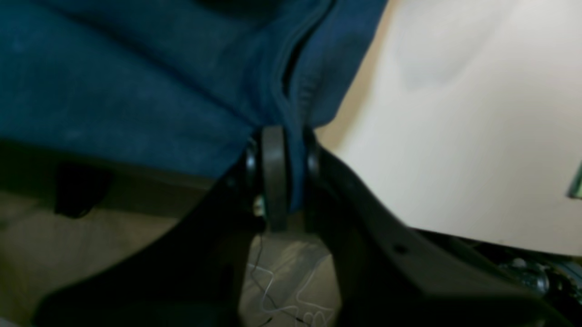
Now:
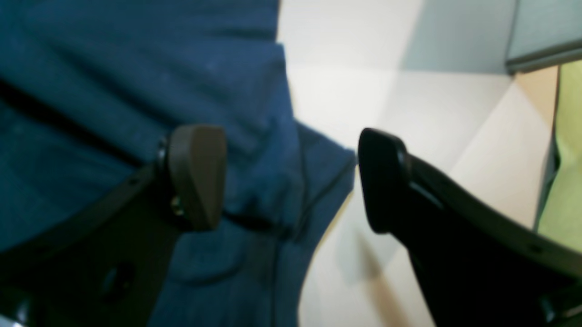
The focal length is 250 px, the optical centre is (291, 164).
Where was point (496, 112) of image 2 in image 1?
out of view
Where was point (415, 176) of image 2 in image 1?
on the gripper
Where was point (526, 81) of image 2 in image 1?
out of view
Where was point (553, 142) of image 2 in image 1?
out of view
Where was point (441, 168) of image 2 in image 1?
out of view
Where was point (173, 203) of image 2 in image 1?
on the gripper
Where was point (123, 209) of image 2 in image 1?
on the gripper
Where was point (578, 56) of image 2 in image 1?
out of view
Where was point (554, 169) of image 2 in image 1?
out of view
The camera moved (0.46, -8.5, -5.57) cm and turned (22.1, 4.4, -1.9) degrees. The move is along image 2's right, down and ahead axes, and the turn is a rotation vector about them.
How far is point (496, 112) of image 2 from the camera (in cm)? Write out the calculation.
Same point in image 1: out of view, so can't triangulate
Depth: about 27.6 cm
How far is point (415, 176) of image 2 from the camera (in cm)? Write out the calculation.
Same point in image 1: it moves with the camera, so can't triangulate
Depth: about 7.4 cm
